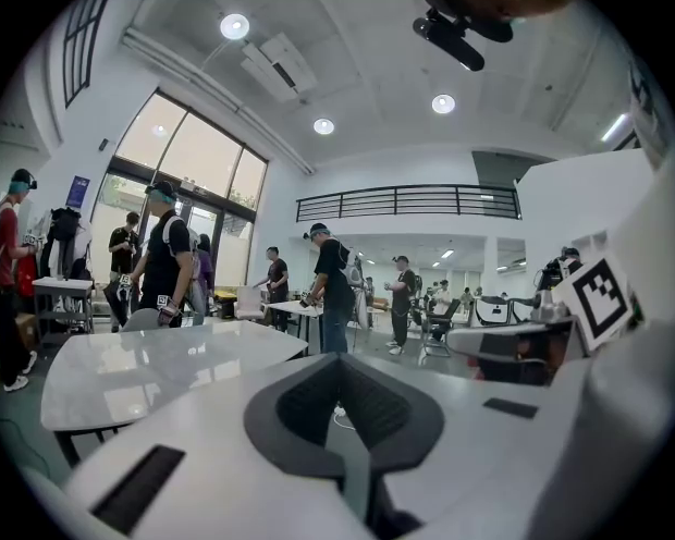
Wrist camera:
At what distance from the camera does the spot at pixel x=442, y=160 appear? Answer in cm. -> 357.3 cm.
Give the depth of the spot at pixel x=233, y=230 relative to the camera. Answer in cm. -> About 367.8 cm.
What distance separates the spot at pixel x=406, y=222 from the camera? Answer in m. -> The camera is 3.719 m from the spot at pixel x=406, y=222.
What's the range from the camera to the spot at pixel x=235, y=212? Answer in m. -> Roughly 3.580 m from the viewpoint.
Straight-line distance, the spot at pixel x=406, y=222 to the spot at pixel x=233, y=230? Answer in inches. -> Looks like 168.3 in.
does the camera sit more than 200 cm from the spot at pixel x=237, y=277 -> Yep
